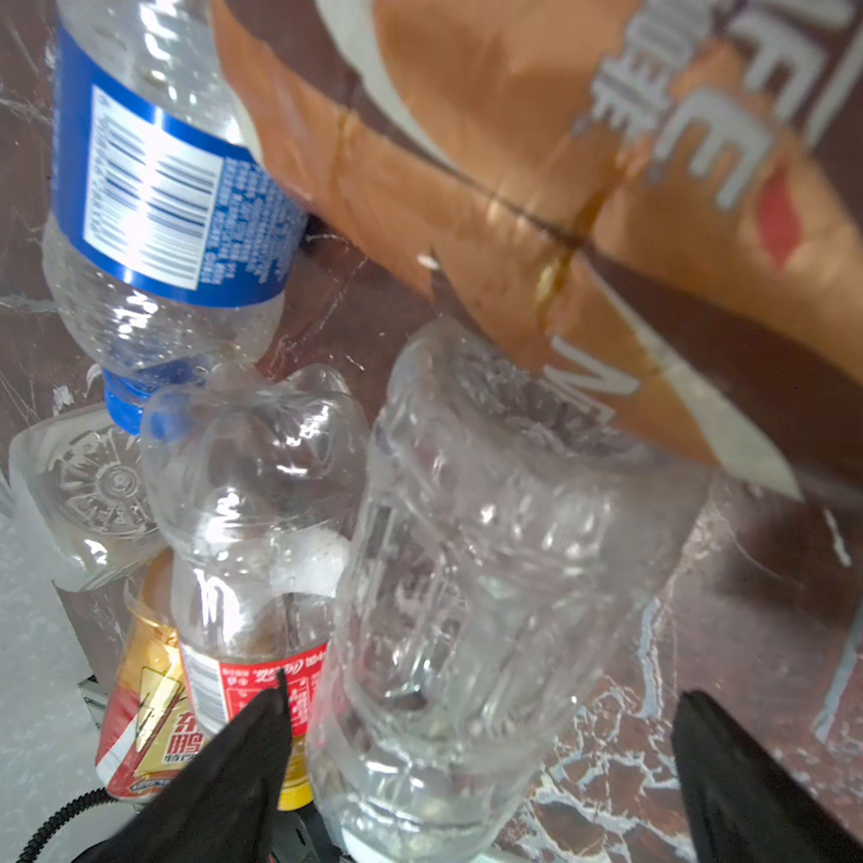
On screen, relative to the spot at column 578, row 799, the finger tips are higher.
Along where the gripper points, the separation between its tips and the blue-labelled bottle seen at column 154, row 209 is 51 millimeters.
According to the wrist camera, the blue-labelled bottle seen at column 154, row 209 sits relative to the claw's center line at 81 millimeters up.
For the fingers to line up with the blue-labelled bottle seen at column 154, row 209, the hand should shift 66 millimeters left.
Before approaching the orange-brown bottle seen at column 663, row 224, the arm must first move 20 millimeters right and 83 millimeters up.
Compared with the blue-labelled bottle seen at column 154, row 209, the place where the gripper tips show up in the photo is lower.
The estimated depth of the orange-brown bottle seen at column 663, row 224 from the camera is 49 millimeters.
